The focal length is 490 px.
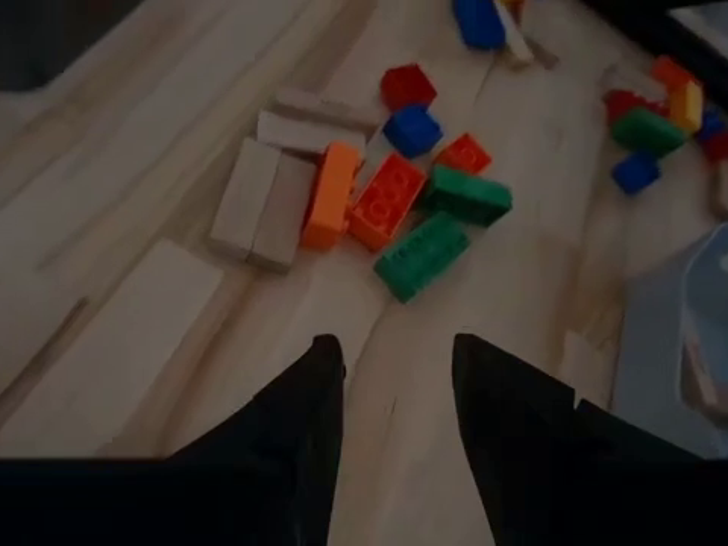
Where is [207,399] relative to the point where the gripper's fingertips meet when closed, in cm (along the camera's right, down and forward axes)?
(-9.1, 4.6, 14.6)

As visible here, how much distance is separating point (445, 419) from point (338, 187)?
158 mm

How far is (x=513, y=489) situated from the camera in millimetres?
75

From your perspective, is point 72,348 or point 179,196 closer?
point 72,348

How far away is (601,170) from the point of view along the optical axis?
47.2cm

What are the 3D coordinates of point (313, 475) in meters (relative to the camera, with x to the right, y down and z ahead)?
(-0.007, 0.030, 0.071)

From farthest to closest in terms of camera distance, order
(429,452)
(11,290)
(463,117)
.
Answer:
(463,117), (429,452), (11,290)

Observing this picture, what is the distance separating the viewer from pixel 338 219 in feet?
0.965

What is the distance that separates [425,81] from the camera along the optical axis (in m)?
0.386

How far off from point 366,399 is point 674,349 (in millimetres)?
211

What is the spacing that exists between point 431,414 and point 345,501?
74 mm

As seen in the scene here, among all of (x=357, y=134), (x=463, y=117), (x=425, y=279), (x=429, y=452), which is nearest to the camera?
(x=429, y=452)

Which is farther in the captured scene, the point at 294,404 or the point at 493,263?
the point at 493,263

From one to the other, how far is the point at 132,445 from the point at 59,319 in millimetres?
73

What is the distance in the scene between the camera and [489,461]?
0.085m

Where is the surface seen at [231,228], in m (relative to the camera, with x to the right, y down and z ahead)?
(-0.077, -0.026, 0.284)

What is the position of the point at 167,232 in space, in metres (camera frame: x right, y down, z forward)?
(-0.113, -0.023, 0.282)

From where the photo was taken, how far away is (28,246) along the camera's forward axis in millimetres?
250

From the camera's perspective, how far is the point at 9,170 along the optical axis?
0.857ft

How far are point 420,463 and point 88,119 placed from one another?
284mm

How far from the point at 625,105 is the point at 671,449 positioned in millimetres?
539

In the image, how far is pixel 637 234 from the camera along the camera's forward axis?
0.456 m

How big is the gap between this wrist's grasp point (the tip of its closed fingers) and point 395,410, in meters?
0.195

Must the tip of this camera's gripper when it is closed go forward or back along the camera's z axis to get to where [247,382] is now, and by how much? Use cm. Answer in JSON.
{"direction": "forward", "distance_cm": 15.7}

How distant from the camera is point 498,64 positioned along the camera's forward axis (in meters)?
0.473

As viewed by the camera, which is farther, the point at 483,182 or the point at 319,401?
the point at 483,182

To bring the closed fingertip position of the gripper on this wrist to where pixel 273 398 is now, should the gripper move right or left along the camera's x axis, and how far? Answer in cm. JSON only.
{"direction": "left", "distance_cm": 2.3}
